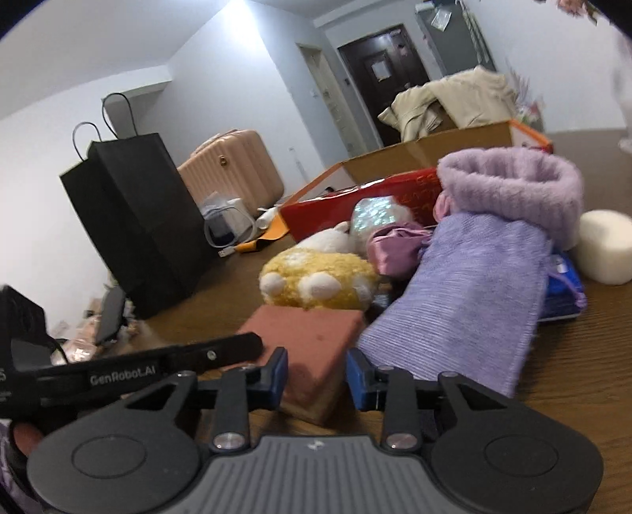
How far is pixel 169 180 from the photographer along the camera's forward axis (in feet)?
1.77

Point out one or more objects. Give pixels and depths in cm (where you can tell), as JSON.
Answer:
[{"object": "phone", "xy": [110, 312], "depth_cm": 45.2}, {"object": "black paper bag", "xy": [138, 220], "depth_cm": 40.1}, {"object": "white foam cylinder", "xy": [605, 250]}]

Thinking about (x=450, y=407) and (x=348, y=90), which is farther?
(x=348, y=90)

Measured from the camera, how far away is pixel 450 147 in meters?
0.41

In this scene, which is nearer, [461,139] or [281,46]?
[461,139]

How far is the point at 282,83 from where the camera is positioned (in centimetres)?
236.7

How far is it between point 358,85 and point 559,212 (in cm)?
497.1

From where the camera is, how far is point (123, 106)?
266.4cm

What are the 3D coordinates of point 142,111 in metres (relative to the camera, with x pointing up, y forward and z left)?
(2.441, 3.036, 2.459)

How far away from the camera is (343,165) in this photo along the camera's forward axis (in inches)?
20.24

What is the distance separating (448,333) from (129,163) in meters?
0.55

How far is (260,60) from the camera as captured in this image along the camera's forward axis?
7.395ft

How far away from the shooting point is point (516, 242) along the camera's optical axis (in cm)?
14.1

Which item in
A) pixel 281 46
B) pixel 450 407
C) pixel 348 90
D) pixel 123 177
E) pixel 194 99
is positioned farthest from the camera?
pixel 348 90

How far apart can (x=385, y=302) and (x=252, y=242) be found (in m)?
0.34

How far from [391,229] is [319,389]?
14.4cm

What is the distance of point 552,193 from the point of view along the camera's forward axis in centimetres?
12.4

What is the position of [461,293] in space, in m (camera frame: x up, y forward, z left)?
(-0.004, 0.136, -0.072)
